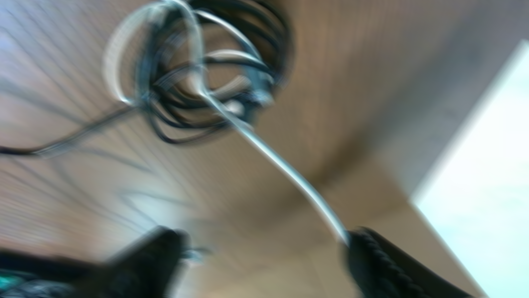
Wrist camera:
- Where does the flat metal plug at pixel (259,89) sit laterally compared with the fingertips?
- 0.6 centimeters to the left
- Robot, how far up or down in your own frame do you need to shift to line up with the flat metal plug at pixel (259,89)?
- 1.6 centimeters up
